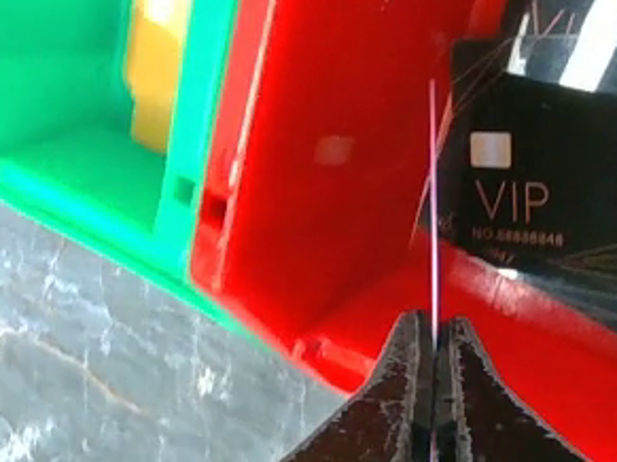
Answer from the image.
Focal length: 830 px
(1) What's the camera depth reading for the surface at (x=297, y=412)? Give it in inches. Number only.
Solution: 10.8
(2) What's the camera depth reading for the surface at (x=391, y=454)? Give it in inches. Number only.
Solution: 3.4
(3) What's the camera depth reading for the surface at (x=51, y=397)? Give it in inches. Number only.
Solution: 13.7
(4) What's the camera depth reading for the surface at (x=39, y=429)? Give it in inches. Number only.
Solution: 14.1
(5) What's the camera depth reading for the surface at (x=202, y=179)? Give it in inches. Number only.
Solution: 6.6
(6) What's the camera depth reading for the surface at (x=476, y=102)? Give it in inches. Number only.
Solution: 8.0
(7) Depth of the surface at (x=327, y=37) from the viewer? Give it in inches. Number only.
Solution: 6.5
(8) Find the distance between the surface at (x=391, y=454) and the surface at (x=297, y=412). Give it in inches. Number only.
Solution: 7.6
